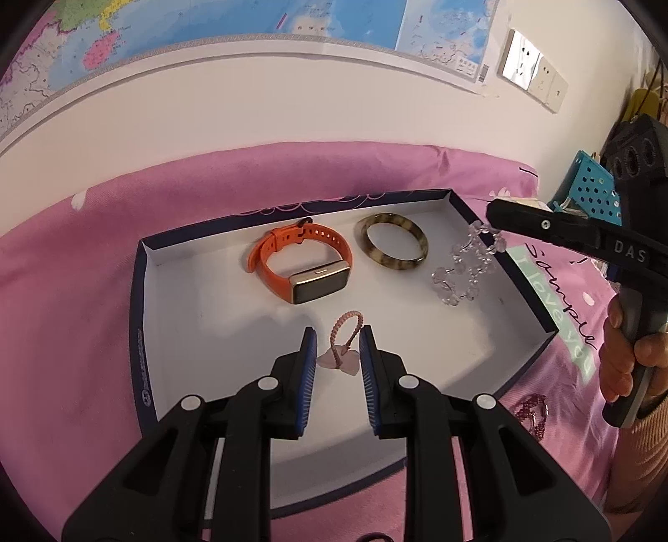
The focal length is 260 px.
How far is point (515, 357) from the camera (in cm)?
17.1
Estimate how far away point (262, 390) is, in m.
0.073
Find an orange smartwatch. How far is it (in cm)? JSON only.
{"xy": [309, 284], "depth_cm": 15.9}
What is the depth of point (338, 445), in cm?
12.0
